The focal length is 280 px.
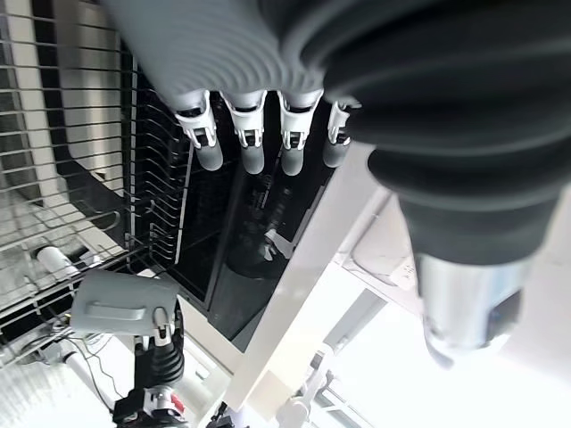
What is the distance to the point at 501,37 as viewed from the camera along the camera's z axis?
3.4cm

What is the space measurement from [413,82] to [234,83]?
0.045 metres

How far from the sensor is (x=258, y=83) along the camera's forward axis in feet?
0.223

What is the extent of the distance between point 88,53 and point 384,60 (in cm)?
52.9

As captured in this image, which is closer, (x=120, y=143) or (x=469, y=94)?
(x=469, y=94)

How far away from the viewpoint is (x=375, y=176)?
0.064 meters

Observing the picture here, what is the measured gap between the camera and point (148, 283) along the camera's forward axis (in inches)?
15.04

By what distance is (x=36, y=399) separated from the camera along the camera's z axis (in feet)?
3.903

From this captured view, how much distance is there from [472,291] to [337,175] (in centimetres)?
16.6

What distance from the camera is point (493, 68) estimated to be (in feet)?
0.119

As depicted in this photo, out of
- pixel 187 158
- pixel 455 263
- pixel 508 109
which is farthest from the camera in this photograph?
pixel 187 158

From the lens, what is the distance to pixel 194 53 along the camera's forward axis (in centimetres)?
6.1

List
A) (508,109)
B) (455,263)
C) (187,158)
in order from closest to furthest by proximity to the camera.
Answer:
(508,109)
(455,263)
(187,158)

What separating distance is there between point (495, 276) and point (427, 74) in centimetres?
5.3

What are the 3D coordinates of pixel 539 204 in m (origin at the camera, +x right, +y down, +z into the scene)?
(0.042, -0.004, 0.047)

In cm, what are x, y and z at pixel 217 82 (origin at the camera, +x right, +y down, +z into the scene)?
(-1.9, -3.7, 7.1)

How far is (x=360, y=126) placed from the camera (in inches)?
2.20

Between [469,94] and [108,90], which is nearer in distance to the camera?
[469,94]

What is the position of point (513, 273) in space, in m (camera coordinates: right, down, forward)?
(0.054, 0.011, 0.067)

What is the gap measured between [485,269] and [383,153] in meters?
0.036

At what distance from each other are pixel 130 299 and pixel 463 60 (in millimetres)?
415

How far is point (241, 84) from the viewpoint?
69 mm

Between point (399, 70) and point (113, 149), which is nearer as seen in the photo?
point (399, 70)
